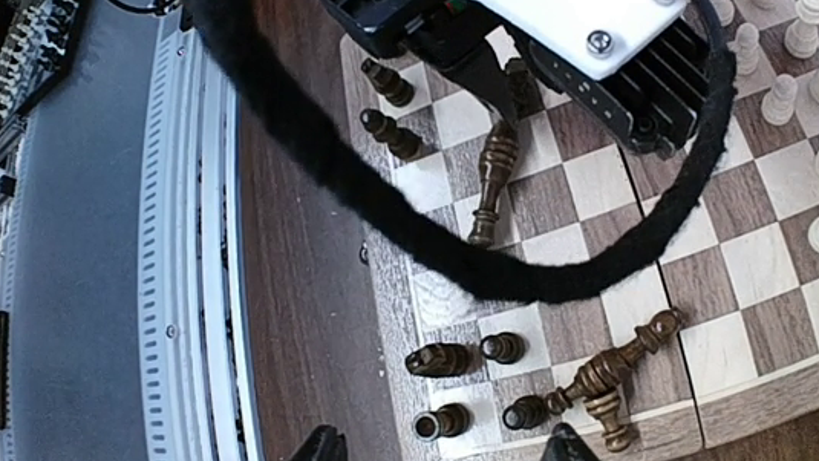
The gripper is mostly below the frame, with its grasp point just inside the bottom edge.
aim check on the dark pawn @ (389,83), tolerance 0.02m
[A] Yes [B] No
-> [B]
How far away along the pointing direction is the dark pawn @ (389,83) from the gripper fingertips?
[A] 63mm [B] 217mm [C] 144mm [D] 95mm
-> [B]
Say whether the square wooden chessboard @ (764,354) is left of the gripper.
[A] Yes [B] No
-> [B]
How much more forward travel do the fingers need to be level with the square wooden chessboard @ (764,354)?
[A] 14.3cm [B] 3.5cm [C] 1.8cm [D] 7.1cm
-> [D]
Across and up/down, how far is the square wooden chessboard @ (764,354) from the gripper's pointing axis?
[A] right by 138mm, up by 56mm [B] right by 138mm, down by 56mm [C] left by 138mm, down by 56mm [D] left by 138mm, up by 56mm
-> [B]
